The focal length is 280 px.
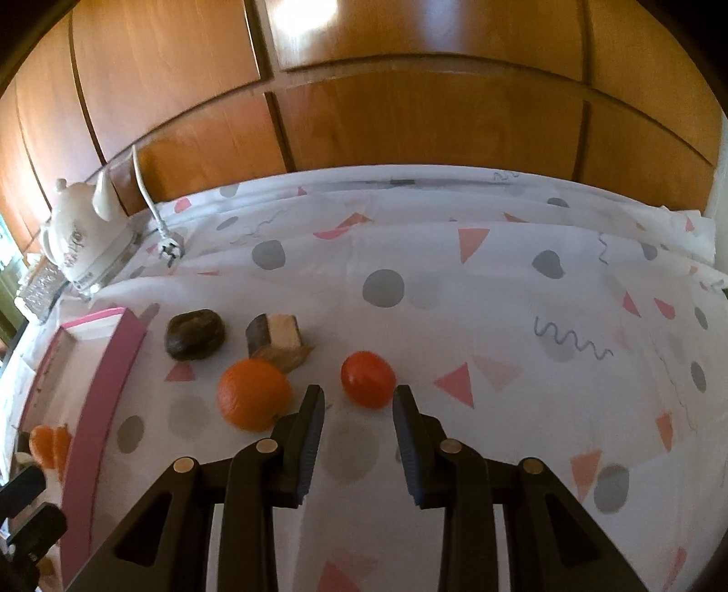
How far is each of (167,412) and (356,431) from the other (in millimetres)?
126

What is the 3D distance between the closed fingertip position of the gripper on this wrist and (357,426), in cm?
2.3

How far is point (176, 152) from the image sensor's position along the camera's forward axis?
0.986 ft

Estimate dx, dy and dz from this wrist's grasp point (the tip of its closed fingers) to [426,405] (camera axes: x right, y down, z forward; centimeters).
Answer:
(3.6, 1.1, 1.3)

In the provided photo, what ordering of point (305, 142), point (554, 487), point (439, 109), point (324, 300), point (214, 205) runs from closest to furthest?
1. point (554, 487)
2. point (324, 300)
3. point (439, 109)
4. point (305, 142)
5. point (214, 205)

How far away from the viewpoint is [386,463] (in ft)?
0.409

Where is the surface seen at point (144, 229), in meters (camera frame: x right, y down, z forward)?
(-0.358, -0.148, 0.355)

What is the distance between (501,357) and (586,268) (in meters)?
0.131

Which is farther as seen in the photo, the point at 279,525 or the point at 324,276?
the point at 324,276

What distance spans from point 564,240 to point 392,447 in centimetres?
20.6

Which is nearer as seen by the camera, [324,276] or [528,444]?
[528,444]

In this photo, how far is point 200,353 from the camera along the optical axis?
164mm

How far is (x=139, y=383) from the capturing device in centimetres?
16.4

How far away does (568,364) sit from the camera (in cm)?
13.8

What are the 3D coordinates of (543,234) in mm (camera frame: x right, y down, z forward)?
(149, -66, 182)

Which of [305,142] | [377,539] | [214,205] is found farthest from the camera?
[214,205]

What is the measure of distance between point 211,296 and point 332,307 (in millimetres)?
104

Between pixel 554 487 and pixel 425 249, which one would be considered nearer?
pixel 554 487

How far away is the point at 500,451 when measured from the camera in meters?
0.117

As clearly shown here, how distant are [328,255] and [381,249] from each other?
0.134ft

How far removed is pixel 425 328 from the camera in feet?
0.569

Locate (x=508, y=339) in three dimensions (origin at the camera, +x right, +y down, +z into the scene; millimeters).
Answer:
(95, 14, 158)

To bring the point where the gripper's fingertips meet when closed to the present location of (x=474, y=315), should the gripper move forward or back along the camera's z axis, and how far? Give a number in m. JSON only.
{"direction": "forward", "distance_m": 0.044}

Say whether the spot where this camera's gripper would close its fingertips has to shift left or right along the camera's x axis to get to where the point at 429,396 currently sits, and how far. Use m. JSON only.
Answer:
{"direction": "right", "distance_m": 0.038}

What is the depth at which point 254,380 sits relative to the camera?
0.126 m

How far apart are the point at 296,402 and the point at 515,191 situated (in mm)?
309

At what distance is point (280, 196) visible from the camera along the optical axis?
0.318m
